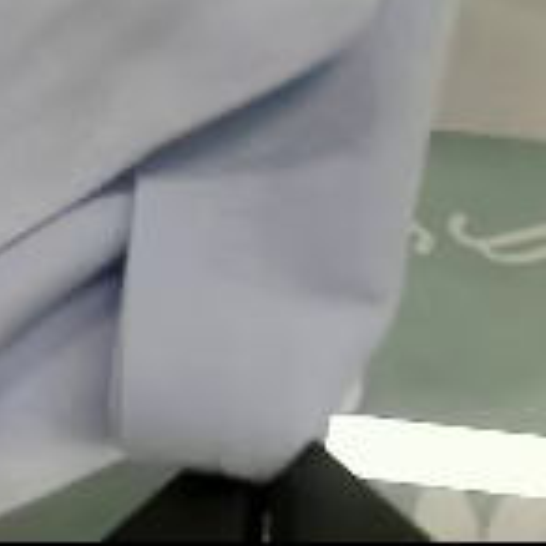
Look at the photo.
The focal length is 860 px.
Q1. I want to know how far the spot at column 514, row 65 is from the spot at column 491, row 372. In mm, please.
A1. approx. 63 mm

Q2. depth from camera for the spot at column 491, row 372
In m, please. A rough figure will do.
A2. approx. 0.18 m

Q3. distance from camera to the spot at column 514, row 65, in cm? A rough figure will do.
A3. approx. 15 cm

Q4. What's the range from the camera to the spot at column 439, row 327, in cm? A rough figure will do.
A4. approx. 17 cm

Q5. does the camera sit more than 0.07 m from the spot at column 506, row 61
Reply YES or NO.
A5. YES

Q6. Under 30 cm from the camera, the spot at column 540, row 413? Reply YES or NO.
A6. YES

